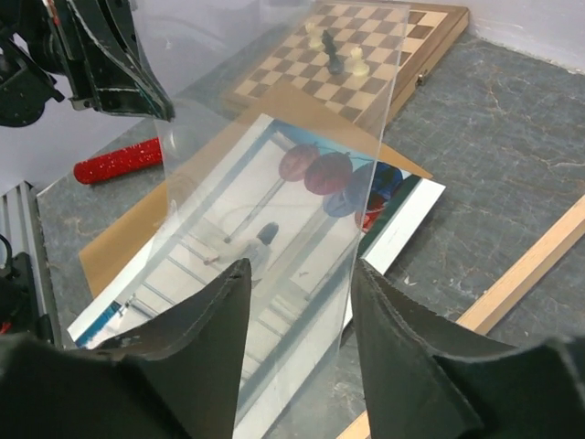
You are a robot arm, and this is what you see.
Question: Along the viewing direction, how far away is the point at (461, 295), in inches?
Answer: about 14.3 inches

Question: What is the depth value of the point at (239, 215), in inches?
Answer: about 19.8 inches

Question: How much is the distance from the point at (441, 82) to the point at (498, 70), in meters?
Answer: about 0.072 meters

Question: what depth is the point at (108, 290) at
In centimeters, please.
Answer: about 52.2 centimeters

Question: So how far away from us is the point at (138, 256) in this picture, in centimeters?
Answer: about 53.3 centimeters

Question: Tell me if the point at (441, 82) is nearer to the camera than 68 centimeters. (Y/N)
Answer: Y

